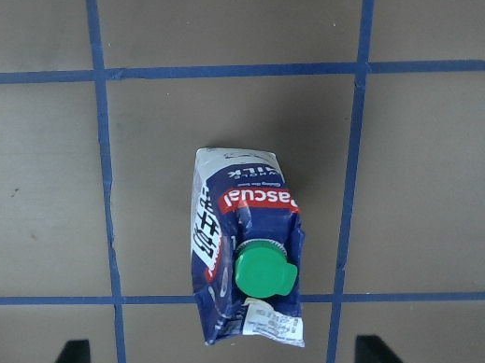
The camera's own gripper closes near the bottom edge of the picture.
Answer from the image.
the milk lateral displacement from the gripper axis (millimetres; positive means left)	-22
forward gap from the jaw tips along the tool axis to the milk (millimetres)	89
